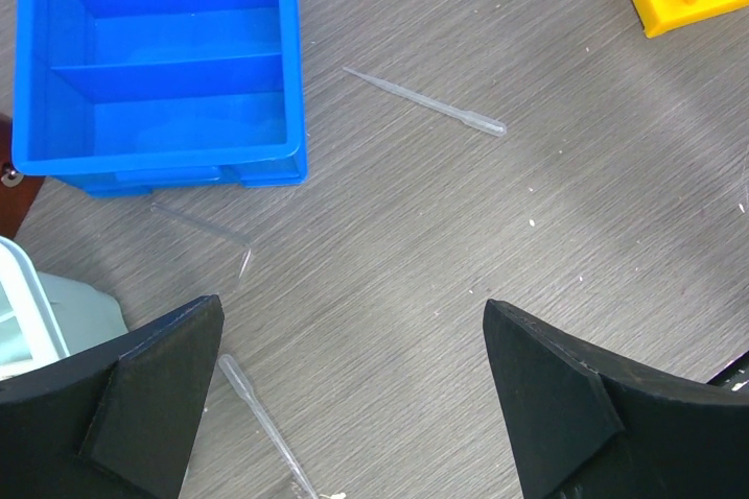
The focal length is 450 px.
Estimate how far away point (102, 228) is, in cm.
38.5
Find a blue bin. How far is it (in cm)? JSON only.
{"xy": [161, 98], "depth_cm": 39.4}
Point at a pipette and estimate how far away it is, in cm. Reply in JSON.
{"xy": [481, 122], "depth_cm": 39.7}
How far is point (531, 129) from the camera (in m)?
0.40
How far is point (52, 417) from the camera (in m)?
0.07
